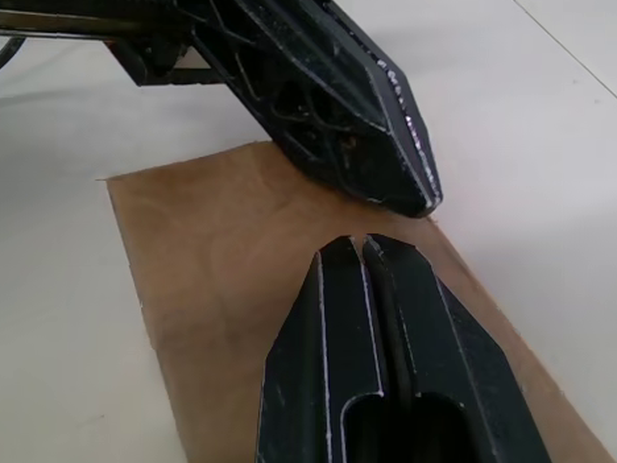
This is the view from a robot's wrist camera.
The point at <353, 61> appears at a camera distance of 10.4 cm.
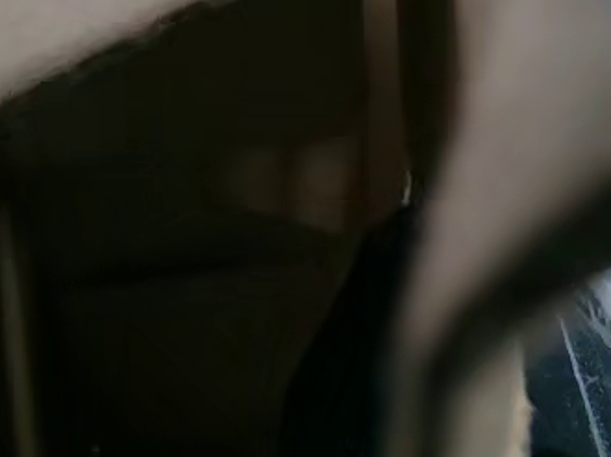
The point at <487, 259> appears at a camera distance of 6.3 cm.
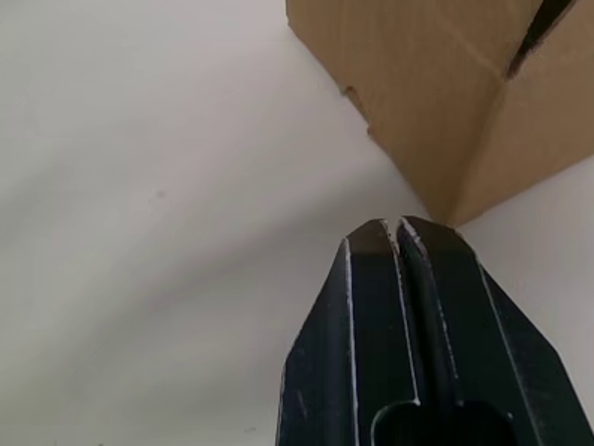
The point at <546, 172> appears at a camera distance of 17.4 cm.
